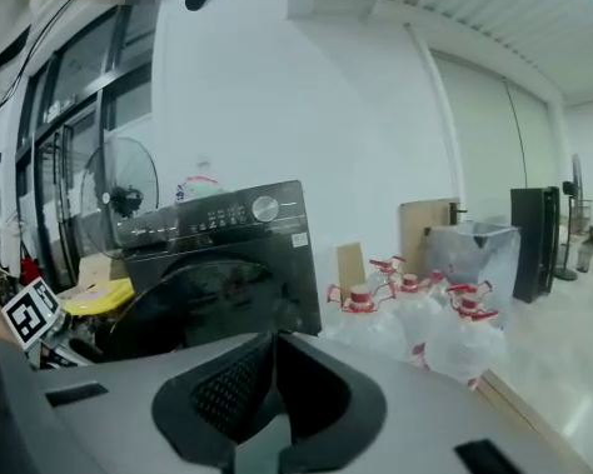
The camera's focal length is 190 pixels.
How far would I have to move to get from the surface at (429, 168) to the surface at (373, 119) in a straight line? Tell me briefly. Around 580 millimeters, point to point.
From the camera, how far is the surface at (319, 332)? Tell me briefly. The camera is 532 millimeters from the surface at (319, 332).
From this vantage point, how far off is the surface at (374, 184)? Tell me briefly. Its depth is about 1270 millimeters.
I want to know how far the surface at (374, 184) is from the surface at (315, 134). Tell me briefly. That's roughly 534 millimeters.
Has the surface at (343, 220) got more than 500 millimeters of space between it and the camera? (yes/no) yes
